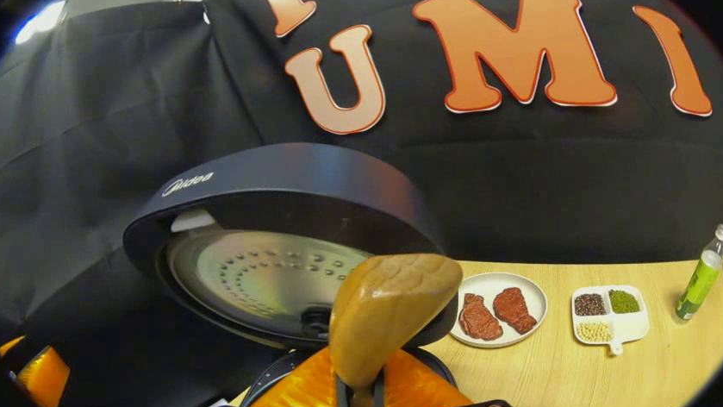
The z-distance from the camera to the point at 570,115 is 16 inches.
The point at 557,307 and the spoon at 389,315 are 20 inches apart.
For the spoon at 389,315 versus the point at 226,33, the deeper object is the point at 226,33.
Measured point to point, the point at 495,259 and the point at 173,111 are 43 inches apart.
